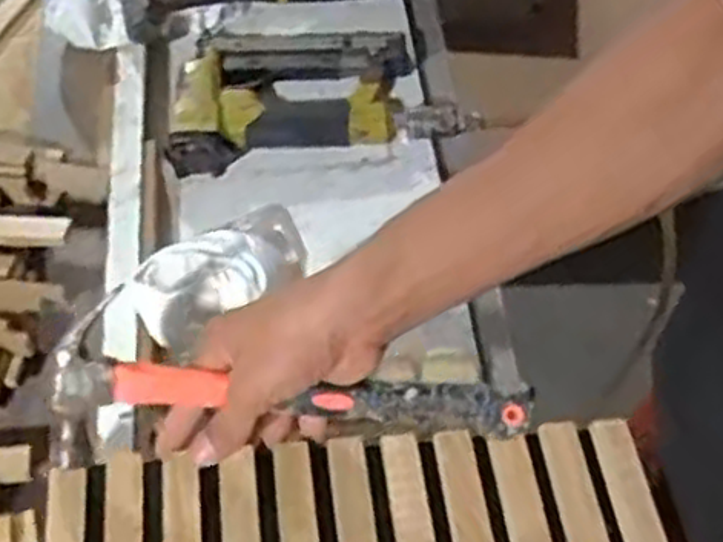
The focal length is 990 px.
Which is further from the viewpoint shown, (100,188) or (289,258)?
(100,188)

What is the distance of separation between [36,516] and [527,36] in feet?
4.76

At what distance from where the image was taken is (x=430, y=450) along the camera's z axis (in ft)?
1.93

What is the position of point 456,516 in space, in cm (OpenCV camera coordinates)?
(5.3, 13.8, 56.3)

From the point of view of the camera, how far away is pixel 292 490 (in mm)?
557

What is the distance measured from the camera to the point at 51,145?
0.81 metres

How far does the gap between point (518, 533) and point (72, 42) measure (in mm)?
571

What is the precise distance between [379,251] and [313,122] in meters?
0.33

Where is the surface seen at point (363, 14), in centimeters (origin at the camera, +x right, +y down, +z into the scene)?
(0.1, -23.3, 89.4)

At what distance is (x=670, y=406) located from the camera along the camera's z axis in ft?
1.77

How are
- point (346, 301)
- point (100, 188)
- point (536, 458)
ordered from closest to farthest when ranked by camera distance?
point (346, 301)
point (536, 458)
point (100, 188)

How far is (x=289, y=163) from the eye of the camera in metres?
0.78

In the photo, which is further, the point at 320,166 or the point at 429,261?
the point at 320,166

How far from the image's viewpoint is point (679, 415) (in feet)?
1.74

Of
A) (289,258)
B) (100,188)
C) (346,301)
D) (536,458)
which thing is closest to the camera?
(346,301)

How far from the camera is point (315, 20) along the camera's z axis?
87.2 centimetres

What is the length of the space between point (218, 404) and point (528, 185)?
8.05 inches

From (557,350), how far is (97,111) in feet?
1.40

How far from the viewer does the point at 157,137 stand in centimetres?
78.9

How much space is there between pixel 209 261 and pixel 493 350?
209mm

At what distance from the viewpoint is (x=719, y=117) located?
47.4 centimetres

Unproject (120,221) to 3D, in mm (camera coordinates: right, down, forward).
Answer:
(-175, -36, 706)

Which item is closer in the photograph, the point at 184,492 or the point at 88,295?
the point at 184,492
